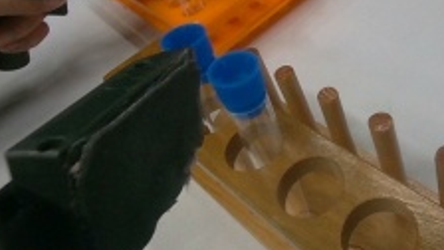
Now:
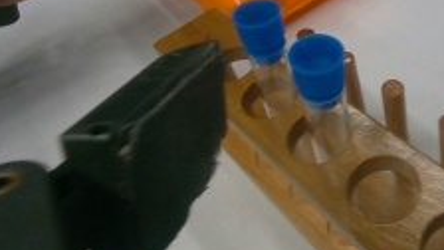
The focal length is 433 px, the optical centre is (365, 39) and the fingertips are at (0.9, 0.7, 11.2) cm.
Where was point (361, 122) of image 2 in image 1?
[290, 128]
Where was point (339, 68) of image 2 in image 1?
[256, 79]
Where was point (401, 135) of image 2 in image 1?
[342, 139]
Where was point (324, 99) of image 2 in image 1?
[246, 109]
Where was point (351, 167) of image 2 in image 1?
[283, 170]
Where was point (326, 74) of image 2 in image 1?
[243, 86]
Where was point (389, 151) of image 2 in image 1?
[316, 152]
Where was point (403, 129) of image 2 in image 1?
[345, 133]
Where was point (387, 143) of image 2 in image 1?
[315, 145]
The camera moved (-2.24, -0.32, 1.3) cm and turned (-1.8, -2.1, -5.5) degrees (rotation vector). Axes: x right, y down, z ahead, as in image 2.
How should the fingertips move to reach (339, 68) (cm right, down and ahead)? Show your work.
Match in image 1: (256, 79)
Lens distortion: small
Without the rotation = (256, 79) rotated by (1.8, 2.1, 5.5) degrees = (270, 55)
Shift in x = 270 - 339 = -69 px
Pixels from centre = 270 - 365 = -95 px
Depth = (focal length * move right - pixels from centre * move ahead) / shift = (433 * (-2.24) - (-95) * 1.3) / (-69) = (-969.92 - (-123.5)) / (-69) = -846.42 / (-69) = 12.3 cm
Right of the camera = (x - centre x) * depth / focal length = (339 - 365) * 12.3 / 433 = -0.7 cm
Down from the camera = (y - centre y) * depth / focal length = (68 - 39) * 12.3 / 433 = 0.8 cm
From the fingertips = (right, down, depth) - fingertips = (-0.7, 0.8, 12.3) - (0.9, 0.7, 11.2) = (-1.6, 0.1, 1.1) cm
Between the fingers? maybe
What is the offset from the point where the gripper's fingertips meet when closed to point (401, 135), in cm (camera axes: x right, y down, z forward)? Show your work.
Match in image 1: (342, 139)
Lens distortion: small
Without the rotation = (342, 139) rotated by (1.8, 2.1, 5.5) degrees = (349, 123)
Shift in x = 349 - 401 = -52 px
Pixels from centre = 349 - 365 = -16 px
Depth = (focal length * move right - pixels from centre * move ahead) / shift = (433 * (-2.24) - (-16) * 1.3) / (-52) = (-969.92 - (-20.8)) / (-52) = -949.12 / (-52) = 18.3 cm
Right of the camera = (x - centre x) * depth / focal length = (401 - 365) * 18.3 / 433 = 1.5 cm
Down from the camera = (y - centre y) * depth / focal length = (135 - 39) * 18.3 / 433 = 4.1 cm
From the fingertips = (right, down, depth) - fingertips = (1.5, 4.1, 18.3) - (0.9, 0.7, 11.2) = (0.6, 3.4, 7.1) cm
Between the fingers? no
